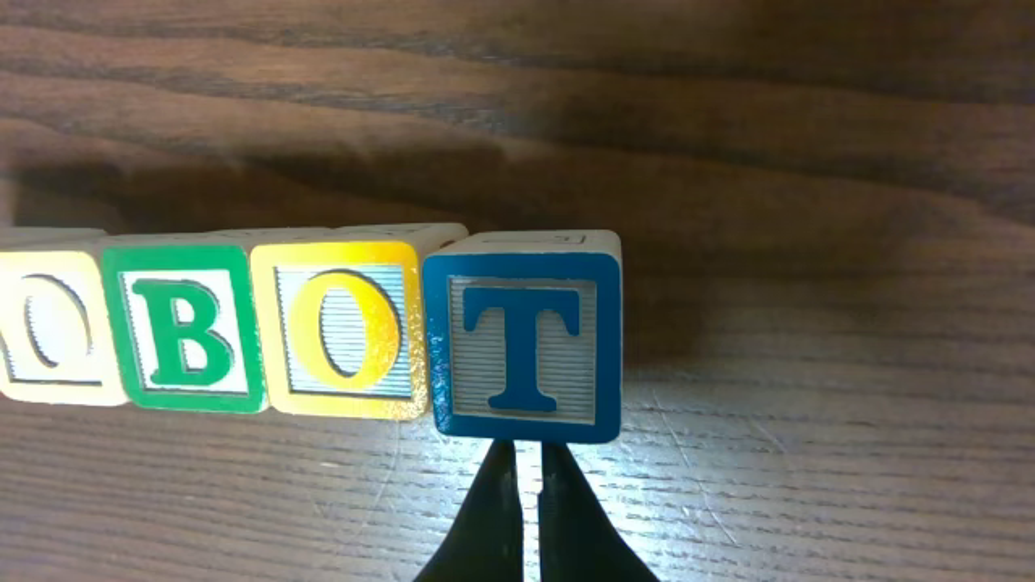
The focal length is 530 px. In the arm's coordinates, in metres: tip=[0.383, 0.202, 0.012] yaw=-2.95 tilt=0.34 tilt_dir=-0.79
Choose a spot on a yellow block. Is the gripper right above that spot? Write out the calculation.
Yellow block: at (55, 332)
Spot straight below the gripper: (530, 433)
Offset right in the picture ≈ -0.086 m
Offset up in the picture ≈ 0.026 m
Picture right, in the arm's axes = (cos(yaw), sin(yaw)) = (cos(-2.95), sin(-2.95)) = (-0.982, -0.190)
Picture up, in the arm's axes = (-sin(yaw), cos(yaw)) = (0.190, -0.982)
Move = offset right × picture right + offset up × picture up = -0.086 × (-0.982, -0.190) + 0.026 × (0.190, -0.982) = (0.089, -0.009) m
New position = tip + move = (0.383, 0.202) + (0.089, -0.009) = (0.472, 0.193) m
Length of the move = √(0.089² + (-0.009)²) = 0.089 m
Lined up (within 0.02 m)? 0.089 ≥ 0.02, so no
